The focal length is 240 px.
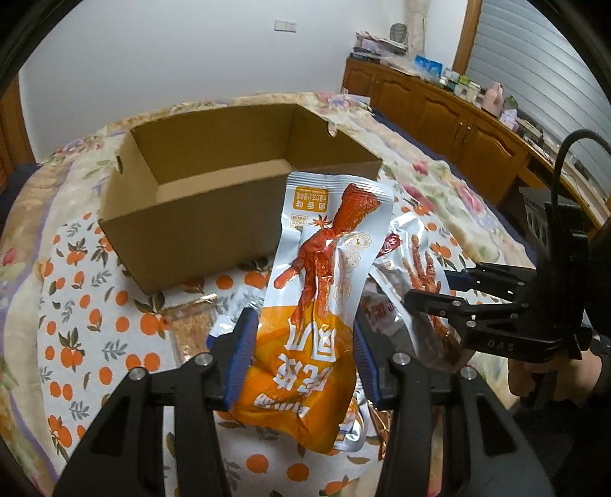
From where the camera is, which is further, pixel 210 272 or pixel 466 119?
pixel 466 119

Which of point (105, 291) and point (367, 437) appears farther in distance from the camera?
point (105, 291)

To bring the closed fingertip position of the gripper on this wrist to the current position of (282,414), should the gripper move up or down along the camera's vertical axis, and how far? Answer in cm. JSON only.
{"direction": "down", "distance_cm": 4.8}

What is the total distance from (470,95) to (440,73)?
1.064 ft

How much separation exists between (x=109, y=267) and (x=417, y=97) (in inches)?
66.55

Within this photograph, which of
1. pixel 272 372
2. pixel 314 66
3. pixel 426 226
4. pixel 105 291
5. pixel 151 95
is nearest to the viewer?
pixel 272 372

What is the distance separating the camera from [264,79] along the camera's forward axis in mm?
1383

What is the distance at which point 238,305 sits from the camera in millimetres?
238

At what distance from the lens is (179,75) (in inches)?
41.46

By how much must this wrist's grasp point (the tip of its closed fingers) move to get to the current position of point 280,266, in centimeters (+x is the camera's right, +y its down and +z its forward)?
(-1.3, -2.8, 0.5)

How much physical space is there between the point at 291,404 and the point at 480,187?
1.445m

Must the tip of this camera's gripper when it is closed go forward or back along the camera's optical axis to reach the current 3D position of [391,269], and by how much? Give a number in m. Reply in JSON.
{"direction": "forward", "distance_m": 0.066}

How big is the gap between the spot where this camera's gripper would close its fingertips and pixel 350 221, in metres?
0.061

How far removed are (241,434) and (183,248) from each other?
18.5cm

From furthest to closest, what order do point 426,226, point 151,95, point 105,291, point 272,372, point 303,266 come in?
point 151,95 → point 426,226 → point 105,291 → point 303,266 → point 272,372

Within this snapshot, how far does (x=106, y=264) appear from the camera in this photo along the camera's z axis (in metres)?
0.244

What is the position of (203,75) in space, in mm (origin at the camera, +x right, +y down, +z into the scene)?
(-681, -1213, 1145)

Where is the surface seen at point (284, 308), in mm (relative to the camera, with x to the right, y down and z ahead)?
(-10, 29, 124)

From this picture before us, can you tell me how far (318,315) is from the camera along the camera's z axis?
0.118 meters

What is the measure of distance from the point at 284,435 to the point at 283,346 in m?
0.131

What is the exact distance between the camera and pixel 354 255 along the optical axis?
5.08 inches

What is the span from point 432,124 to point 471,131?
0.276 meters

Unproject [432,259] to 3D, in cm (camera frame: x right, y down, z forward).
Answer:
(12.5, 0.6, 20.4)

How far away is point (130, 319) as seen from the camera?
20.9 centimetres

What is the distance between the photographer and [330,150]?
0.337 meters

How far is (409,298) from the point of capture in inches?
7.20

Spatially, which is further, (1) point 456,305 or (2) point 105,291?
(2) point 105,291
